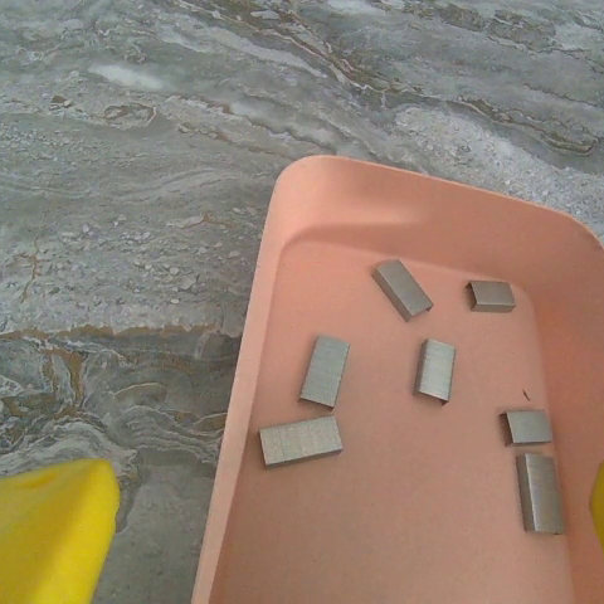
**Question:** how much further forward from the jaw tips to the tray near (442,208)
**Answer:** 12.5 cm ahead.

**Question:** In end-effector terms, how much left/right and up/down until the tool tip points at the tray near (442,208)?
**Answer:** That's 3.5 cm right and 2.1 cm up.

